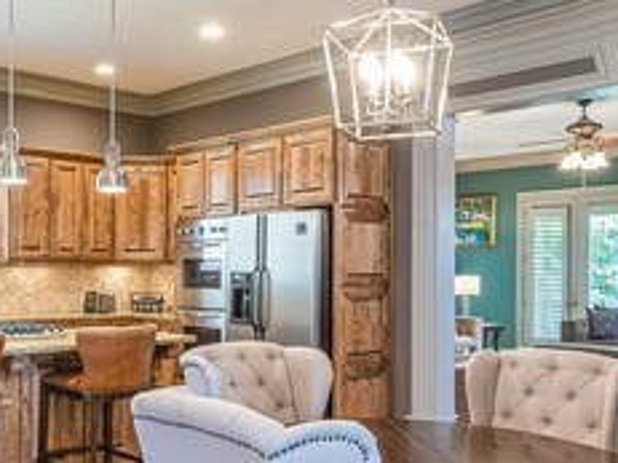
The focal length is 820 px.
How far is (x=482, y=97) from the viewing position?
5226 mm

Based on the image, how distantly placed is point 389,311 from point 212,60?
7.76 feet

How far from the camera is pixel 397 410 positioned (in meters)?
5.58

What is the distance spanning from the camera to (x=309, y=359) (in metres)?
3.37

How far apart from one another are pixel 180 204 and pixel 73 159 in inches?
39.9

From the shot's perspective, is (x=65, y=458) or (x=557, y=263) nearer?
(x=65, y=458)

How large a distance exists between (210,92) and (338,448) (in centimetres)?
561

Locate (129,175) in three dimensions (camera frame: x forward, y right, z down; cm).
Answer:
(693, -155, -48)

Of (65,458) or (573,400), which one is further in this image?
(65,458)

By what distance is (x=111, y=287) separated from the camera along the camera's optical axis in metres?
7.32

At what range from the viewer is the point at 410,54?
7.59 feet

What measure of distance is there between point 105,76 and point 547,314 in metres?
6.99

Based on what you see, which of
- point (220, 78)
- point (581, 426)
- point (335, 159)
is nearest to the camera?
point (581, 426)

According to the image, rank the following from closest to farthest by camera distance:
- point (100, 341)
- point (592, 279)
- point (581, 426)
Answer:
point (581, 426) → point (100, 341) → point (592, 279)

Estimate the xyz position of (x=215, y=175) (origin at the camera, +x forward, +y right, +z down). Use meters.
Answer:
(6.37, -0.74, -0.43)

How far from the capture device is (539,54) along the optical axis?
4986mm

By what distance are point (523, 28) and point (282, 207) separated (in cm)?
191

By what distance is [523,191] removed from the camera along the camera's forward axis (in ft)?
38.1

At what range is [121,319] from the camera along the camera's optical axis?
6.87 m

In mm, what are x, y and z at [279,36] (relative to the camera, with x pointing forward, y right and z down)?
(5784, -226, -1345)

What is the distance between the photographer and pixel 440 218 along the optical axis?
18.0 ft

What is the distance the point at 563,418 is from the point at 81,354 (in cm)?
222

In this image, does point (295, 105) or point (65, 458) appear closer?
point (65, 458)
